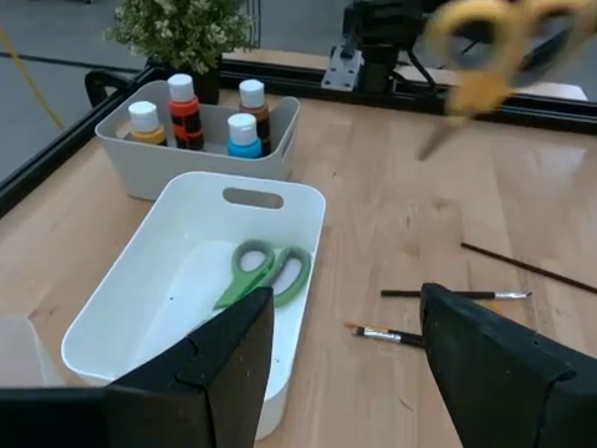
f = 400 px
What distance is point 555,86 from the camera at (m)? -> Around 0.692 meters.
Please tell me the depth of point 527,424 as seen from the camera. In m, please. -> Around 0.061 meters.
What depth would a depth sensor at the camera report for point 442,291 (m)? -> Somewhere near 0.098 meters.
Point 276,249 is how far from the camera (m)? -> 0.398 meters or so.
